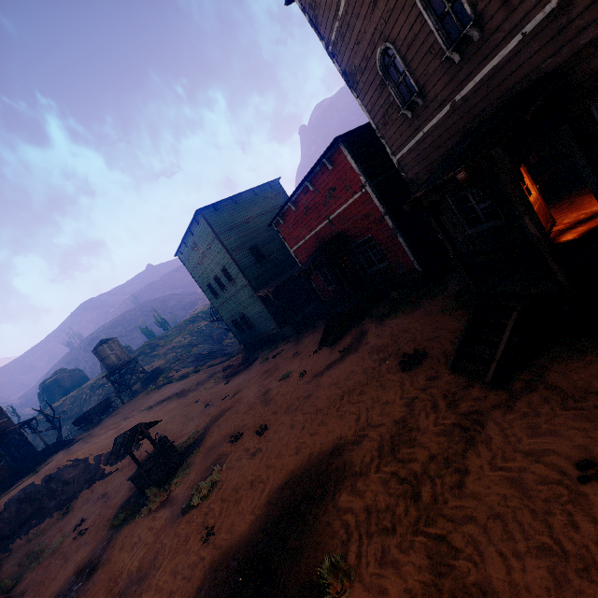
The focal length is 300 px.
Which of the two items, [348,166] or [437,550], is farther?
[348,166]

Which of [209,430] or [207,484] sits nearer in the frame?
[207,484]

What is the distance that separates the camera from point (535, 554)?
10.3ft

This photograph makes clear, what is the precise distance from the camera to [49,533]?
14.8 meters

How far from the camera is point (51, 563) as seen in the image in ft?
36.1

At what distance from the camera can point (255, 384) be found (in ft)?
52.2

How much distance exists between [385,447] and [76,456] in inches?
856

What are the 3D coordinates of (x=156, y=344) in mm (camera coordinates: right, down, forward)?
(-22726, 7228, 47688)

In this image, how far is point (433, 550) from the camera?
3.78m

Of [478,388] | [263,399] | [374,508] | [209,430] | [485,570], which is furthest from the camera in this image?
[209,430]

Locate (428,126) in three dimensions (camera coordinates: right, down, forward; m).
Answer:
(3.47, -4.62, 8.01)

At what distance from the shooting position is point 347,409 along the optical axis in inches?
316

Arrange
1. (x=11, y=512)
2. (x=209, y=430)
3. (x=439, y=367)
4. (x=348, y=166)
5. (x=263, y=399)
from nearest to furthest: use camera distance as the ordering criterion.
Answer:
(x=439, y=367) → (x=348, y=166) → (x=263, y=399) → (x=209, y=430) → (x=11, y=512)

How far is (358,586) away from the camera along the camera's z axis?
392 cm

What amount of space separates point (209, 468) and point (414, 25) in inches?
527

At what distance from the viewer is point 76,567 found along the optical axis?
9562 mm

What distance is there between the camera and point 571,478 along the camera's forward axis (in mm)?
3570

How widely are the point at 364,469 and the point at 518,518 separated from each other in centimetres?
263

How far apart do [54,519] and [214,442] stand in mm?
12077

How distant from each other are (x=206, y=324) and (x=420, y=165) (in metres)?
45.3

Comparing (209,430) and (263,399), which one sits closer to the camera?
(263,399)

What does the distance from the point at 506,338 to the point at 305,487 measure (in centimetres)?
500

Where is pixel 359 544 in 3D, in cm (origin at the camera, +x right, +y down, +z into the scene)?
(90, 365, 445)
